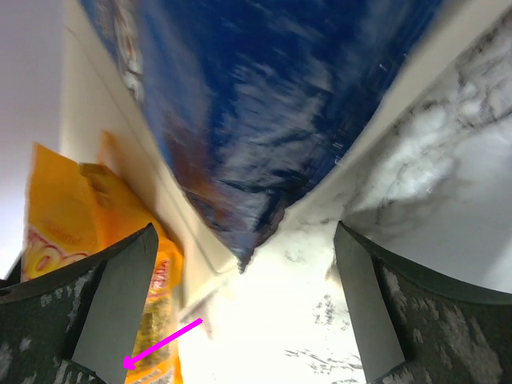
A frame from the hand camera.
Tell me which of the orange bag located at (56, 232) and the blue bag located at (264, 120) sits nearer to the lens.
blue bag
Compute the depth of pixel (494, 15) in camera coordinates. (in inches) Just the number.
3.2
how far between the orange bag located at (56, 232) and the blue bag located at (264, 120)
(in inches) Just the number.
8.2
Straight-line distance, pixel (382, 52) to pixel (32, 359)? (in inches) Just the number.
3.8
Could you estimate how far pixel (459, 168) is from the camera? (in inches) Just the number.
4.3
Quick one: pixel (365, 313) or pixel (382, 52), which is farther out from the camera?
pixel (365, 313)
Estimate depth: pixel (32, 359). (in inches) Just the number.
2.7
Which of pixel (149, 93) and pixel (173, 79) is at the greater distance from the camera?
pixel (149, 93)
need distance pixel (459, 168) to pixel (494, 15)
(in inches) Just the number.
1.9
